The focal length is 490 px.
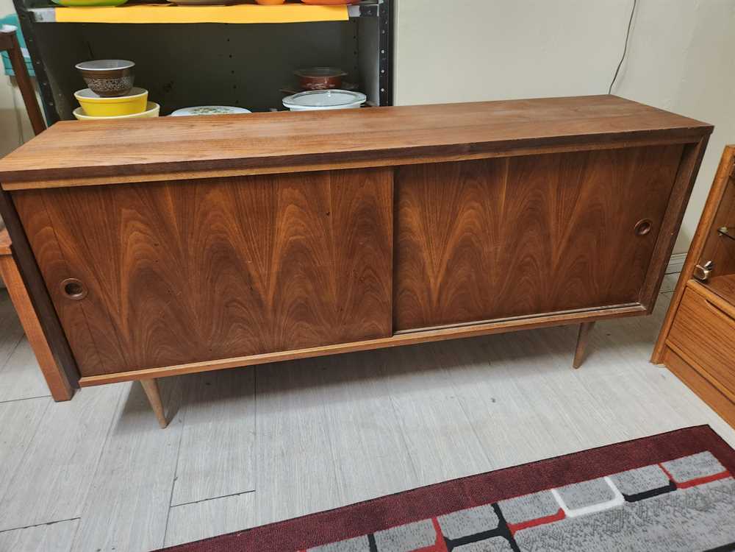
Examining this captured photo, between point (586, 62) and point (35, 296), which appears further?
point (586, 62)

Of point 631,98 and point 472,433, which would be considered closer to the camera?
point 472,433

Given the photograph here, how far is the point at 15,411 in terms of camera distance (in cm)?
127

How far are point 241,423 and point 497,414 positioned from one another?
648mm

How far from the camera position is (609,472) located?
1.09 metres

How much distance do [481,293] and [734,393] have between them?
0.66 m

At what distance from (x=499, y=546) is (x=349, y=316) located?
546mm

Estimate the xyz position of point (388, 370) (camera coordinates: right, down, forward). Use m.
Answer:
(0.06, 0.27, 1.40)

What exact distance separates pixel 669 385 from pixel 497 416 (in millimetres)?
504

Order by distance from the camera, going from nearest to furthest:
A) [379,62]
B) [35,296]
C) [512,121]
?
1. [35,296]
2. [512,121]
3. [379,62]

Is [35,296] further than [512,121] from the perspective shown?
No

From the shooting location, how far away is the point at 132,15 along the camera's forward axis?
1.11 m

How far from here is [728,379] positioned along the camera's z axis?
1194 mm

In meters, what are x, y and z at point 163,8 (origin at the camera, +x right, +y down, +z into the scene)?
(-0.47, -0.61, 1.13)

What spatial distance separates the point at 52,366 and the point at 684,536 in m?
1.46

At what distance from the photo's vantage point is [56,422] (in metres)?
1.23

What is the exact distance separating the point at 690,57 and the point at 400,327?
1.22 m

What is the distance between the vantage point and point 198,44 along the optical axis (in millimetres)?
1402

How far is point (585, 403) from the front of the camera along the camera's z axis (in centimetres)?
128

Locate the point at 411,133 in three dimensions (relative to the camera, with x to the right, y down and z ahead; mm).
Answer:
(91, -291, 1002)

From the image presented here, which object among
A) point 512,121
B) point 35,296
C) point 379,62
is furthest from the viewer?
point 379,62

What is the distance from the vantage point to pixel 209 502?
1042 mm

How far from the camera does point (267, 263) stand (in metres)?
1.00
